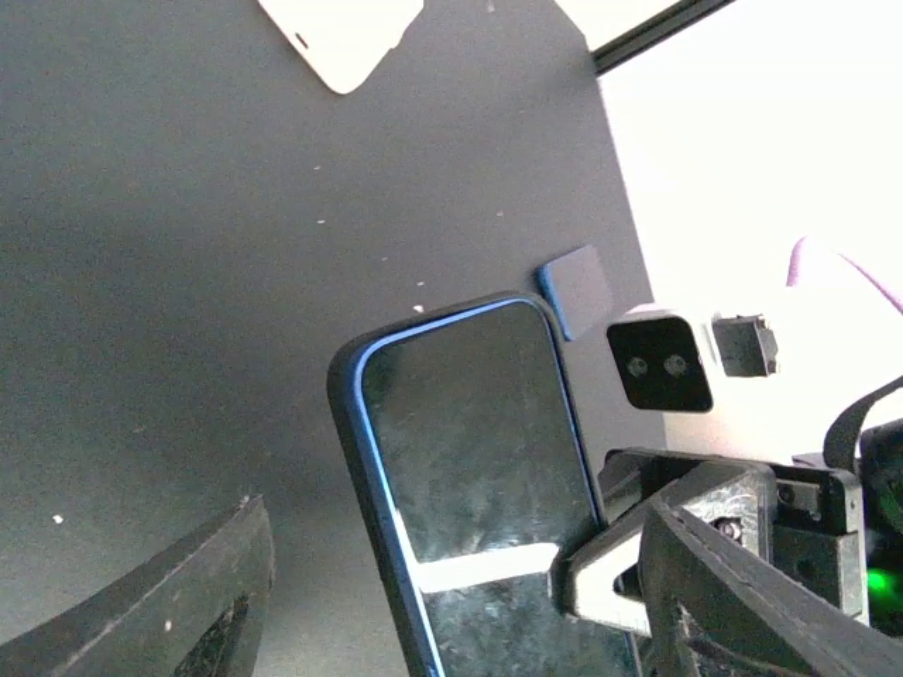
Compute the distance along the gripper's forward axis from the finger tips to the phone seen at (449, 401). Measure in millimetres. 53
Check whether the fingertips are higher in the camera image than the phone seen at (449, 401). no
